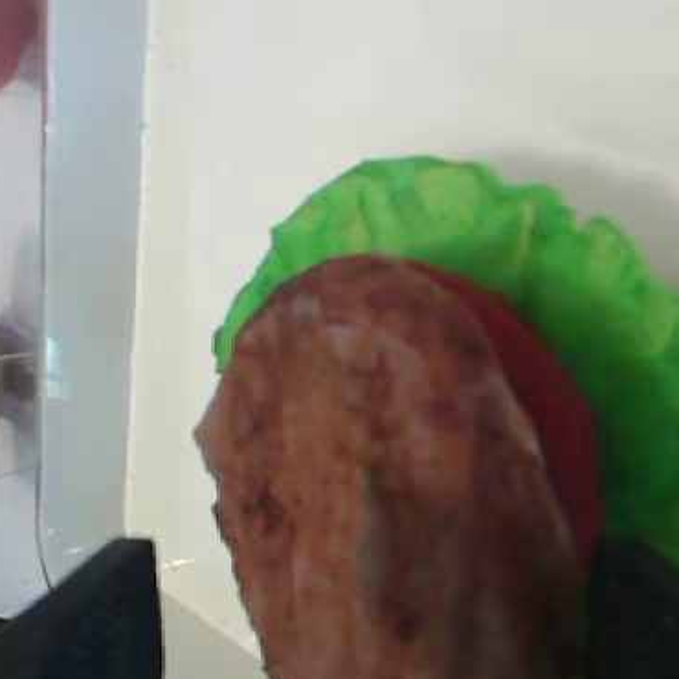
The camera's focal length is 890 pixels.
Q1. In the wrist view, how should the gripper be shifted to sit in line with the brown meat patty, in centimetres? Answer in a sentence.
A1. You point straight at the brown meat patty after moving 0.3 centimeters right and 1.0 centimeters up.

